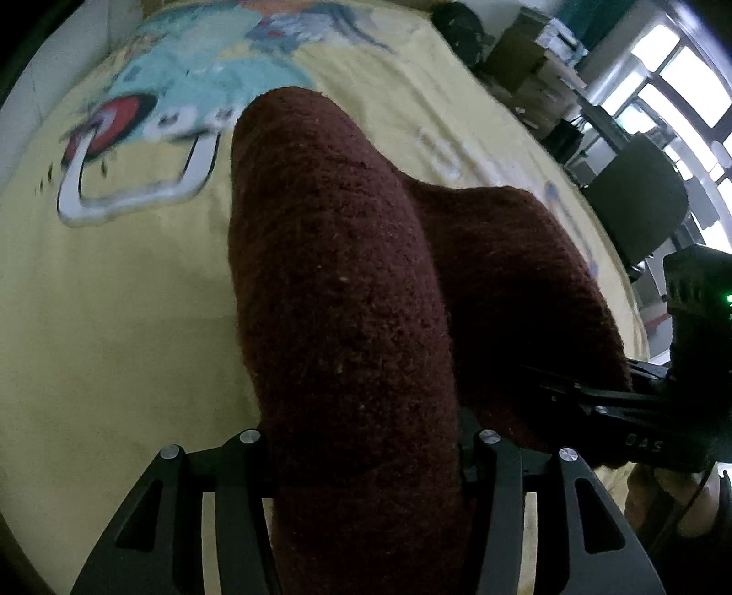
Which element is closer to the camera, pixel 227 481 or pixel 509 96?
pixel 227 481

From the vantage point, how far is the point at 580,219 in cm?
48.2

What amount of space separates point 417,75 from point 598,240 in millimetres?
613

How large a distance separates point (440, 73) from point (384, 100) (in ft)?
1.59

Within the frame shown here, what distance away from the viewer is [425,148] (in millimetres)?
363

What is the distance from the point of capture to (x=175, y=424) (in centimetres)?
15.6

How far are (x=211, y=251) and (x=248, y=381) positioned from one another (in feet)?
0.38

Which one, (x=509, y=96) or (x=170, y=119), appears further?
(x=509, y=96)

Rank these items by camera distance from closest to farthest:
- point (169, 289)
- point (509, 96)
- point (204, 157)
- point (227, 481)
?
point (227, 481) < point (169, 289) < point (204, 157) < point (509, 96)

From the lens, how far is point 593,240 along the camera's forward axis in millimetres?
464

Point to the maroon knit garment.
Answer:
(347, 284)

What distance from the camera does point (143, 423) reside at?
0.15m

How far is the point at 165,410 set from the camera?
0.514 feet

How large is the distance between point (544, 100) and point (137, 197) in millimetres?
2020

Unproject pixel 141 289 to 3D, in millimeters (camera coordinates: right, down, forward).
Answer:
(-190, -16, 180)

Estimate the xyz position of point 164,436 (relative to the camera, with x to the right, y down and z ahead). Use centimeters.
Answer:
(-14.8, 9.3, 14.9)

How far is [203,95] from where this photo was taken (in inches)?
11.53

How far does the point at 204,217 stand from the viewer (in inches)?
8.69
